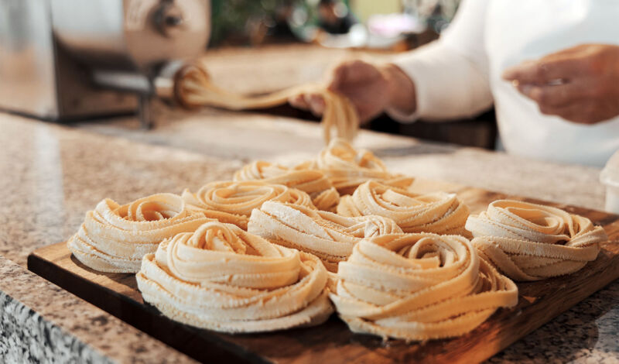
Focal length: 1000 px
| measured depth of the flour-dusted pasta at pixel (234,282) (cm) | 50.7 |
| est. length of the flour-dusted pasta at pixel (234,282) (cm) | 9.5 |
